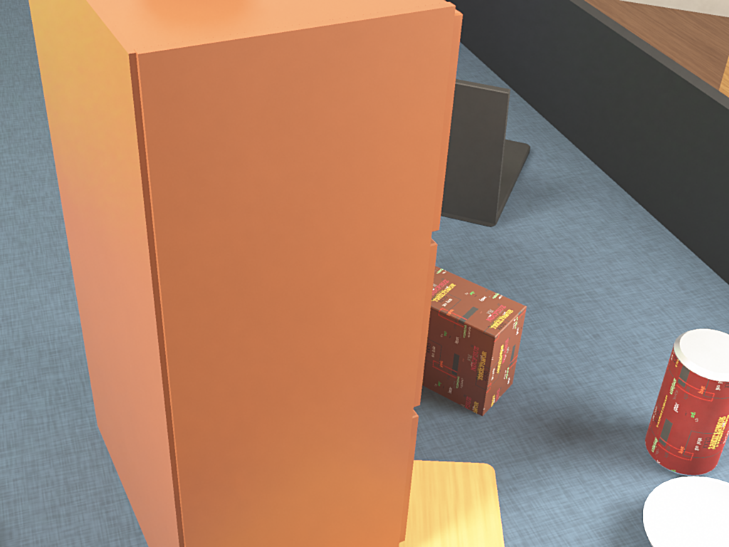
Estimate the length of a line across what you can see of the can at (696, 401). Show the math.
Actual span ≈ 13.2 cm
Opposite edges: (675, 472), (718, 331)
Span in the image = √((718 - 675)² + (472 - 331)²) = 147 px
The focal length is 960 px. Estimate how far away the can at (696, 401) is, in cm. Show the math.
Distance = focal length · actual span / span in the image = 960 · 13.2 / 147 = 86.2 cm
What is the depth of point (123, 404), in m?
0.702
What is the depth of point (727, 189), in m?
1.076
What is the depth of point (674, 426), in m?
0.832
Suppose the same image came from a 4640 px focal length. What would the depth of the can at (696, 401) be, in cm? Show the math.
Distance = focal length · actual span / span in the image = 4640 · 13.2 / 147 = 416.7 cm
